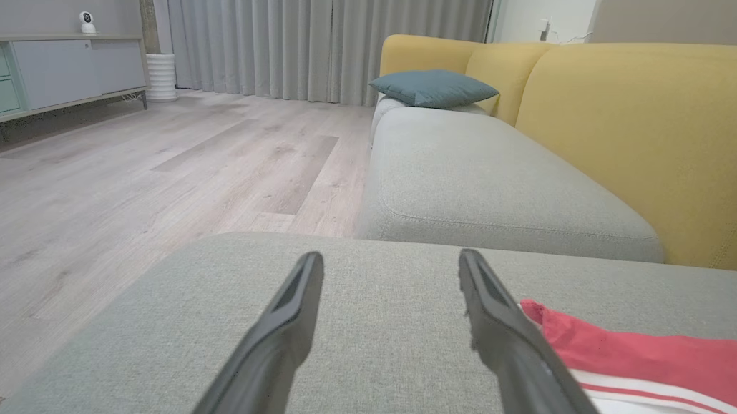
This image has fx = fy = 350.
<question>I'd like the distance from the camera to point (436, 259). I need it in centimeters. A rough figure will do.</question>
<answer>41</answer>
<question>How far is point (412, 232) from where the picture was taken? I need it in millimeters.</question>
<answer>596</answer>
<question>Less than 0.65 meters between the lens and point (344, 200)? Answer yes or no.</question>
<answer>No</answer>
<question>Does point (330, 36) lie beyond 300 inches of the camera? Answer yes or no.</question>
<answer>No</answer>
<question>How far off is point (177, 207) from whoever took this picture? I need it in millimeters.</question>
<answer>1300</answer>
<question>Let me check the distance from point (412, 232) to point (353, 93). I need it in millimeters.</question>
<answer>3306</answer>
